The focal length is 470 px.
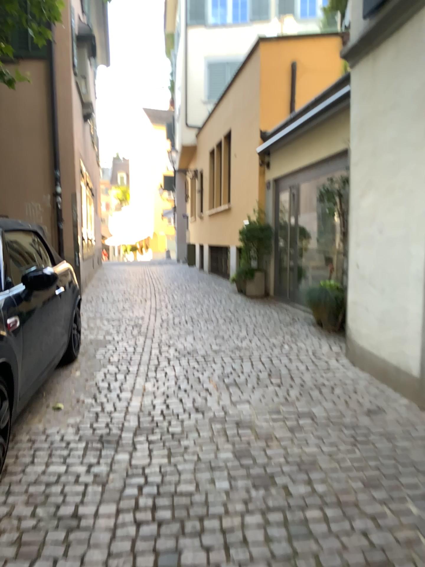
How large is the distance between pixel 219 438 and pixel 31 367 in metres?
1.37

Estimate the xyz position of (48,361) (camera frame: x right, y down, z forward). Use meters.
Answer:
(-1.32, 0.68, 3.79)

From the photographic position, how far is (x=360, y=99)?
13.8 feet

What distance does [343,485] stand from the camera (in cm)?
238

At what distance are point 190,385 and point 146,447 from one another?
117cm

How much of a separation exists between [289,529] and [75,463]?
1.28m

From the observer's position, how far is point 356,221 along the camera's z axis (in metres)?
4.39

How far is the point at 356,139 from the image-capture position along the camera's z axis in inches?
171

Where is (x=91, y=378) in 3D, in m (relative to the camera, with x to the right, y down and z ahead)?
(-1.08, 0.91, 4.19)

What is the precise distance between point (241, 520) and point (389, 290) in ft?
7.59

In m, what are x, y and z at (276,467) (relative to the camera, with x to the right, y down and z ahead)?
(0.36, 1.04, 2.57)

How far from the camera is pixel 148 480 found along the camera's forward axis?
248 cm

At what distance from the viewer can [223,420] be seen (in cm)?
324

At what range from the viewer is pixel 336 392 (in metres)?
3.76

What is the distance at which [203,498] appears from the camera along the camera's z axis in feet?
7.55

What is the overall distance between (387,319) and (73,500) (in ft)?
8.86

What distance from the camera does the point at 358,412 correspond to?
11.0ft

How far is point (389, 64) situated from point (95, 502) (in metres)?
3.66
